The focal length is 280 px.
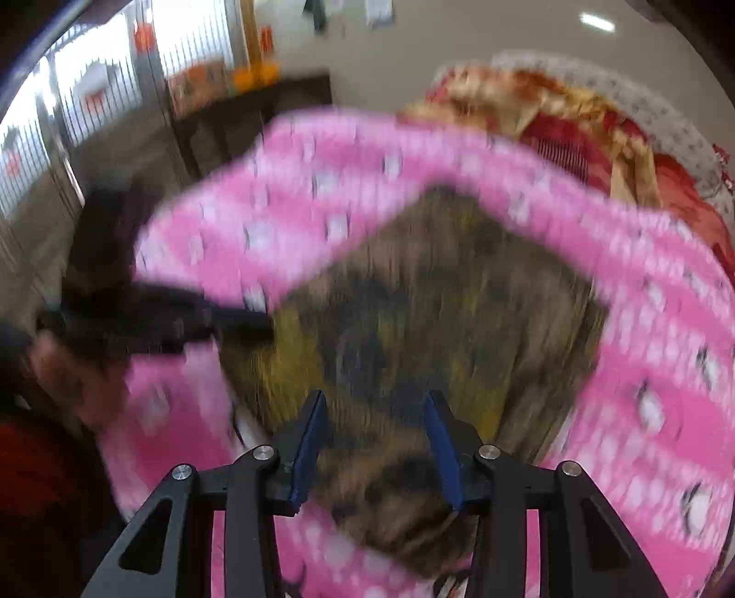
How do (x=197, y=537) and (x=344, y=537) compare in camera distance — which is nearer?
(x=197, y=537)

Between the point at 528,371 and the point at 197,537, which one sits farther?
the point at 528,371

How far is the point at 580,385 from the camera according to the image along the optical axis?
0.572 ft

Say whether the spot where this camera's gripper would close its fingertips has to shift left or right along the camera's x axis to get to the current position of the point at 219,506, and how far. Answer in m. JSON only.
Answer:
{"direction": "left", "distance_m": 0.044}

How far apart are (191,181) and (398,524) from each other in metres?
2.51

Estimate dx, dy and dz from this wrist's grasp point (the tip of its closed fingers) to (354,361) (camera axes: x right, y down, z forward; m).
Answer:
(-0.012, -0.013, 0.061)

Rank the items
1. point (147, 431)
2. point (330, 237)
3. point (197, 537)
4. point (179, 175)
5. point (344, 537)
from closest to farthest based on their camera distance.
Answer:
1. point (197, 537)
2. point (344, 537)
3. point (147, 431)
4. point (330, 237)
5. point (179, 175)

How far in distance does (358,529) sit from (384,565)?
27 mm

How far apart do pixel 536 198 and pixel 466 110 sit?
438mm

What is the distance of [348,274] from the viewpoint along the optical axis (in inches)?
9.18

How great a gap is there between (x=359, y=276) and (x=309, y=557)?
210 mm

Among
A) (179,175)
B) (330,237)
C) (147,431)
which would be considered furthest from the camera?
(179,175)

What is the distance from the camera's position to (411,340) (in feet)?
0.66

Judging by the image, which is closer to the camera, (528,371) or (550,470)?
(550,470)

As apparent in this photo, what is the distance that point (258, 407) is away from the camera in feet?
0.59

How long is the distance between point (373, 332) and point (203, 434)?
0.15 m

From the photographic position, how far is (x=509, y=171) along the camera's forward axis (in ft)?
1.15

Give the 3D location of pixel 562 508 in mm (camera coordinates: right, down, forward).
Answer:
(50, 47, 49)

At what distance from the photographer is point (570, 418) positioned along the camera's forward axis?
16.8 centimetres

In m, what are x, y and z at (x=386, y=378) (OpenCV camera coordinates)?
(0.011, 0.035, 0.184)

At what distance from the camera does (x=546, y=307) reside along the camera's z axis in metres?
0.21

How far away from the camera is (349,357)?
192 mm

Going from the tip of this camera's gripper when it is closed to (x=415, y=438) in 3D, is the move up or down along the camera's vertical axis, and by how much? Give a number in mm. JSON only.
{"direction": "down", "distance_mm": 30}

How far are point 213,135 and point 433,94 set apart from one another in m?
1.28

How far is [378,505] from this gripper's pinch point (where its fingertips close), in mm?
66

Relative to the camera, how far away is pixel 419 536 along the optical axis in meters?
0.12

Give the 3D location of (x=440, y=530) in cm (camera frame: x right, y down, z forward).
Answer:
(3.9, 11.3, 12.4)
